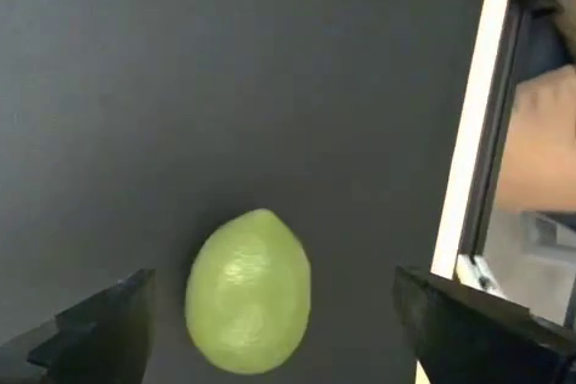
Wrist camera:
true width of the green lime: 4.7 cm
